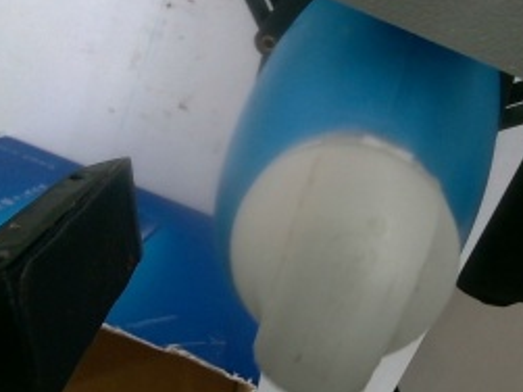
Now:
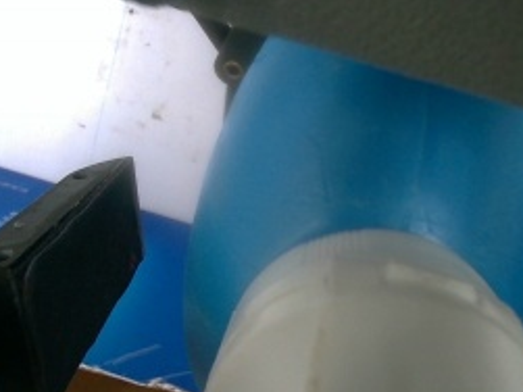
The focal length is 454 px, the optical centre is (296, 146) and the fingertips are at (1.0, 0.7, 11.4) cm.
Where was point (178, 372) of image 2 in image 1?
[193, 341]
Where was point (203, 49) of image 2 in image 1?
[234, 45]
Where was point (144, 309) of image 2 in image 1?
[163, 283]
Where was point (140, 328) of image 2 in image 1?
[158, 298]
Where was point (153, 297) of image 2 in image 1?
[171, 273]
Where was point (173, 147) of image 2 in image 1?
[197, 136]
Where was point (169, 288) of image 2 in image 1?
[187, 268]
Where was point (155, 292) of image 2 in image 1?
[173, 270]
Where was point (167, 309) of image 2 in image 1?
[184, 285]
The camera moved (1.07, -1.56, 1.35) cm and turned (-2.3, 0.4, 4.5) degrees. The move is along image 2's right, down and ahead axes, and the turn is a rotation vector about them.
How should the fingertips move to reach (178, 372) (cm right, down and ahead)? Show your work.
Match in image 1: (193, 341)
Lens distortion: small
With the camera's turn undone = (193, 341) rotated by (2.3, -0.4, -4.5) degrees = (206, 327)
Disparity in y = 327 − 372 = -45 px
Pixels from centre = 327 − 146 = 181 px
Depth = (focal length × move down − pixels from centre × move ahead) ÷ disparity = (454 × (-1.56) − 181 × 1.35) ÷ (-45) = (-708.24 − 244.35) ÷ (-45) = -952.59 ÷ (-45) = 21.2 cm
Right of the camera = (x − centre x) × depth ÷ focal length = (178 − 296) × 21.2 ÷ 454 = -5.5 cm
Down from the camera = (y − centre y) × depth ÷ focal length = (372 − 146) × 21.2 ÷ 454 = 10.6 cm
Offset = (right, down, depth) − fingertips = (-5.5, 10.6, 21.2) − (1.0, 0.7, 11.4) = (-6.5, 9.9, 9.8) cm
Between the fingers? no
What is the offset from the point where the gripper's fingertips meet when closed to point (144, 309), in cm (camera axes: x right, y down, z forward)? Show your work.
Match in image 1: (163, 283)
Lens distortion: small
With the camera's turn undone = (163, 283) rotated by (2.3, -0.4, -4.5) degrees = (171, 274)
Disparity in y = 274 − 309 = -35 px
Pixels from centre = 274 − 146 = 128 px
Depth = (focal length × move down − pixels from centre × move ahead) ÷ disparity = (454 × (-1.56) − 128 × 1.35) ÷ (-35) = (-708.24 − 172.8) ÷ (-35) = -881.04 ÷ (-35) = 25.2 cm
Right of the camera = (x − centre x) × depth ÷ focal length = (144 − 296) × 25.2 ÷ 454 = -8.4 cm
Down from the camera = (y − centre y) × depth ÷ focal length = (309 − 146) × 25.2 ÷ 454 = 9.0 cm
Offset = (right, down, depth) − fingertips = (-8.4, 9.0, 25.2) − (1.0, 0.7, 11.4) = (-9.4, 8.3, 13.8) cm
Between the fingers? no
